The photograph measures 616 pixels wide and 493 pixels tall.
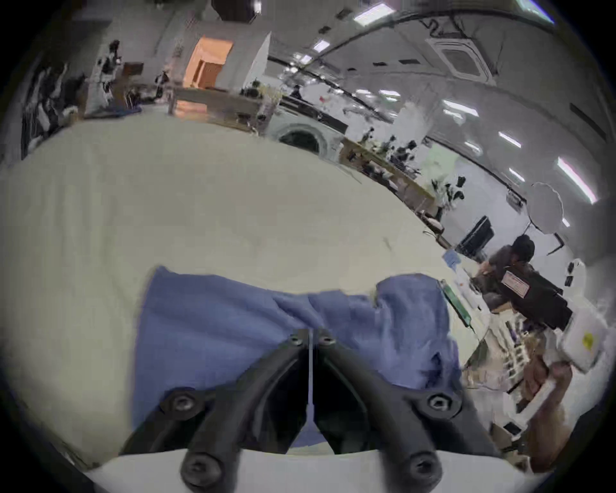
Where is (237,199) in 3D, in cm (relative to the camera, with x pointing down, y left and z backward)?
(-8.6, 12.8, -30.5)

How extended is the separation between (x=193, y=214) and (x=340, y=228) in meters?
0.292

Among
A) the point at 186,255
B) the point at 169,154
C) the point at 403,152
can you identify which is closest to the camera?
the point at 186,255

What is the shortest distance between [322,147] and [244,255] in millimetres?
1395

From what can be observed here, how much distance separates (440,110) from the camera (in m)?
4.350

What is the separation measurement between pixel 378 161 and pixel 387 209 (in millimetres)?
1009

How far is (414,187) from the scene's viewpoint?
6.035ft

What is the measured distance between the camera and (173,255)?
0.567ft

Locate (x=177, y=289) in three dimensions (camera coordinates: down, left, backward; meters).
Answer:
(0.042, 0.129, -0.148)

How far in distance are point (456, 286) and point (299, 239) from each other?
1.990 ft

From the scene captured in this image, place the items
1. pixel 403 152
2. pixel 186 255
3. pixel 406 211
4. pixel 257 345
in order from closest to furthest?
1. pixel 257 345
2. pixel 186 255
3. pixel 406 211
4. pixel 403 152

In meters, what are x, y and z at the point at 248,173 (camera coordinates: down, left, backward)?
(-0.178, 0.144, -0.403)

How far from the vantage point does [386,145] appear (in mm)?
4623

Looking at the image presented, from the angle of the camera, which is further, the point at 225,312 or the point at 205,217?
the point at 205,217

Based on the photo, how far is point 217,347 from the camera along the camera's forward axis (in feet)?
0.427

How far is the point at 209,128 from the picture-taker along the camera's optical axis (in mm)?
616

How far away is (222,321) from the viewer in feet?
0.489

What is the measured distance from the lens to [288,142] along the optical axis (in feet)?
4.171

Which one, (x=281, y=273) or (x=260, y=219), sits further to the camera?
(x=260, y=219)

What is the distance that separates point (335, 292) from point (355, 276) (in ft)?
0.243

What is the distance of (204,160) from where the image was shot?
1.186 ft

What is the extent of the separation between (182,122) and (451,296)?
121.7cm

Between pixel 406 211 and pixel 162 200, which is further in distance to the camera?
pixel 406 211
